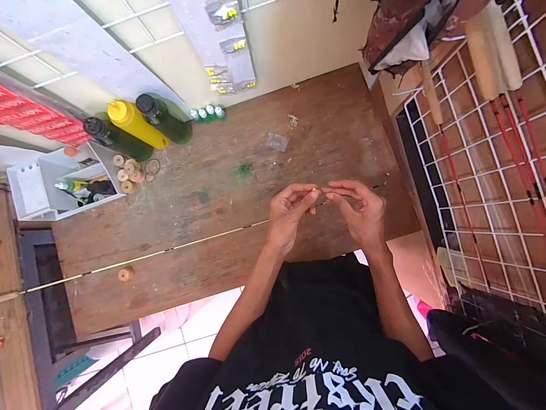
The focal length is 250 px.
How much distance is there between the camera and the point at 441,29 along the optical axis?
33.0 centimetres

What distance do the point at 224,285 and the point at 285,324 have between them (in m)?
0.330

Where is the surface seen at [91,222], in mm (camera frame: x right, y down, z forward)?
(-526, 50, 708)

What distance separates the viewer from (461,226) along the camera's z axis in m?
0.574

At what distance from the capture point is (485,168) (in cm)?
46.9

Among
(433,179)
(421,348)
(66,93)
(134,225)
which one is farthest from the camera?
(134,225)

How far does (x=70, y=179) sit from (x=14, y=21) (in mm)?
466

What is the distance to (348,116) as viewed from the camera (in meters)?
0.680

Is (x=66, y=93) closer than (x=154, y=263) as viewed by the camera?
Yes

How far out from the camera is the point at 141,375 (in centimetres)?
137.3

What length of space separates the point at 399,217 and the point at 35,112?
829 mm

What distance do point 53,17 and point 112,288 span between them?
0.639 meters

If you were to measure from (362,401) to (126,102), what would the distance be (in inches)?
25.96

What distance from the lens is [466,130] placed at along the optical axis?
0.489 m

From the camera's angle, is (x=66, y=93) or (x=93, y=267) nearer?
(x=66, y=93)

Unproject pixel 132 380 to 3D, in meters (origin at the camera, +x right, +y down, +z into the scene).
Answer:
(-0.775, 0.968, 1.351)

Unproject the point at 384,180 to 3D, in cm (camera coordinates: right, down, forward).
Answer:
(30.0, -6.7, 66.0)

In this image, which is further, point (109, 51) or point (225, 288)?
point (225, 288)

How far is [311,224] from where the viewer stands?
0.668m

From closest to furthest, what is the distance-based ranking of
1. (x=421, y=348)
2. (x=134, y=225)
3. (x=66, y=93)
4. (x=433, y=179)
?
(x=421, y=348)
(x=66, y=93)
(x=433, y=179)
(x=134, y=225)

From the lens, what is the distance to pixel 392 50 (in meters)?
0.384

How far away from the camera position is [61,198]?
0.656 m

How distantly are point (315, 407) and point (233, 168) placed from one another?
0.571 metres
